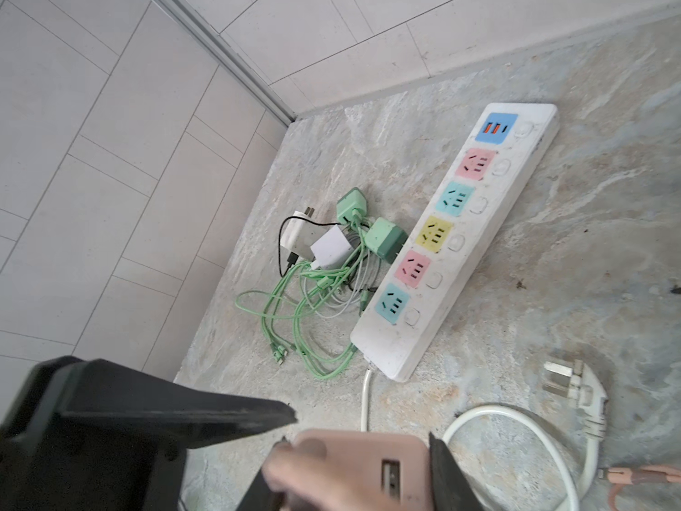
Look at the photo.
What's the camera's distance to the pastel power strip at pixel (456, 235) in mm?
Around 310 mm.
When you look at this picture and think about how far things are from the camera, which would you say is nearer, the pink charger at pixel (351, 482) or the point at (679, 6)?
The pink charger at pixel (351, 482).
The point at (18, 93) is how far from the camera in mm?
Around 540 mm.
If I'm looking through this camera, how far away is the point at (145, 99) in mm?
Around 642 mm.
Verify: the point at (265, 299) has smaller depth from the camera than the point at (612, 240). (Y/N)
N.
Checking: how far is the point at (44, 326) from my camera right now in mm?
Around 580 mm.
How far away from the viewer does the point at (96, 164) sit in mm?
Around 606 mm.
